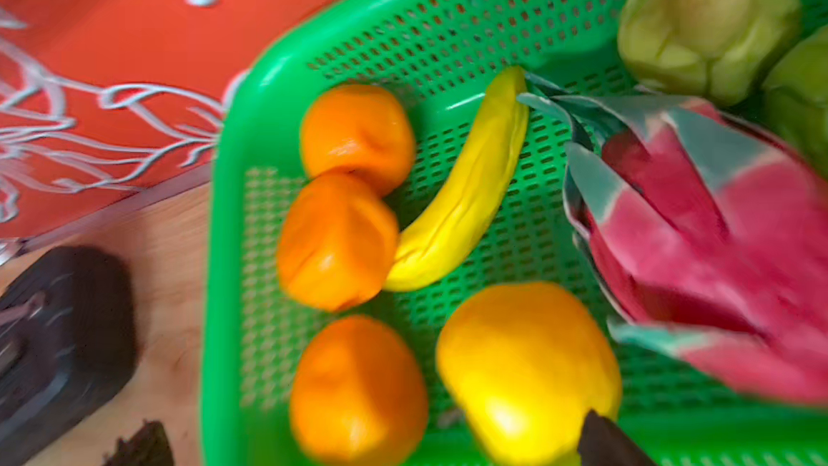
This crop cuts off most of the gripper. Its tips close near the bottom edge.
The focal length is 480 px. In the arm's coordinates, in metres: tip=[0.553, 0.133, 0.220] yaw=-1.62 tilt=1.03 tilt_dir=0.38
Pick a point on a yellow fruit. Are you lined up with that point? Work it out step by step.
Yellow fruit: at (524, 351)
Going straight down, the gripper lands at: (548, 422)
Offset right in the image ≈ -0.006 m
Offset up in the image ≈ 0.025 m
Image right, in the arm's axes = (cos(yaw), sin(yaw)) = (cos(-1.62), sin(-1.62)) = (-0.049, -0.999)
Image up, in the arm's axes = (-sin(yaw), cos(yaw)) = (0.999, -0.049)
Move = offset right × image right + offset up × image up = -0.006 × (-0.049, -0.999) + 0.025 × (0.999, -0.049) = (0.025, 0.005) m
Goal = tip + move = (0.553, 0.133) + (0.025, 0.005) = (0.578, 0.138) m
Length of the move = √(0.025² + 0.005²) = 0.025 m
Lined up (within 0.02 m)? 0.025 ≥ 0.02, so no
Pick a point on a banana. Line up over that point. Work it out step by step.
Banana: at (438, 240)
Going straight down, the gripper lands at: (548, 422)
Offset right in the image ≈ -0.059 m
Offset up in the image ≈ 0.086 m
Image right, in the arm's axes = (cos(yaw), sin(yaw)) = (cos(-1.62), sin(-1.62)) = (-0.049, -0.999)
Image up, in the arm's axes = (-sin(yaw), cos(yaw)) = (0.999, -0.049)
Move = offset right × image right + offset up × image up = -0.059 × (-0.049, -0.999) + 0.086 × (0.999, -0.049) = (0.089, 0.055) m
Goal = tip + move = (0.553, 0.133) + (0.089, 0.055) = (0.642, 0.188) m
Length of the move = √(0.089² + 0.055²) = 0.105 m
Lined up already (within 0.02 m)? 0.105 ≥ 0.02, so no
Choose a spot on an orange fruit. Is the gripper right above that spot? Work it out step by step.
Orange fruit: at (357, 404)
Going straight down, the gripper lands at: (548, 422)
Offset right in the image ≈ -0.093 m
Offset up in the image ≈ 0.006 m
Image right, in the arm's axes = (cos(yaw), sin(yaw)) = (cos(-1.62), sin(-1.62)) = (-0.049, -0.999)
Image up, in the arm's axes = (-sin(yaw), cos(yaw)) = (0.999, -0.049)
Move = offset right × image right + offset up × image up = -0.093 × (-0.049, -0.999) + 0.006 × (0.999, -0.049) = (0.011, 0.093) m
Goal = tip + move = (0.553, 0.133) + (0.011, 0.093) = (0.564, 0.226) m
Length of the move = √(0.011² + 0.093²) = 0.094 m
Lined up (within 0.02 m)? 0.094 ≥ 0.02, so no
